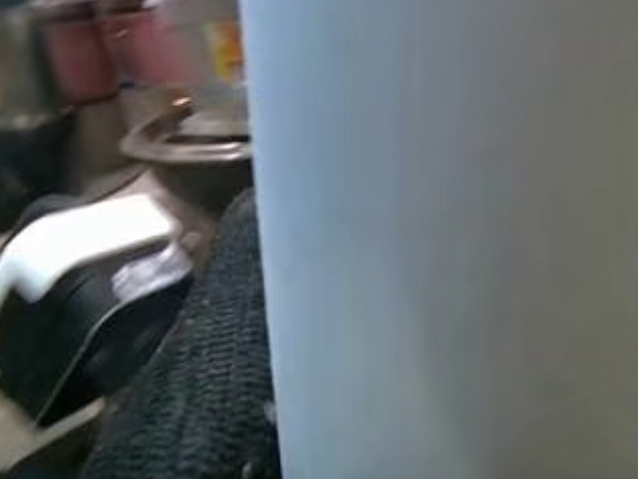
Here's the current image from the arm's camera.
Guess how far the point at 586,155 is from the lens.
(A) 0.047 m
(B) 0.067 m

(A)

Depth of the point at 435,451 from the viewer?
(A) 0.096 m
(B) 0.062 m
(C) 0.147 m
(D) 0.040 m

(B)

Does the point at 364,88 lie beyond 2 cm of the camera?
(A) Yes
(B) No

(A)

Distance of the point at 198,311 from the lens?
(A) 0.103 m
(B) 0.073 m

(B)

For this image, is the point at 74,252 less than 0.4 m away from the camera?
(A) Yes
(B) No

(A)

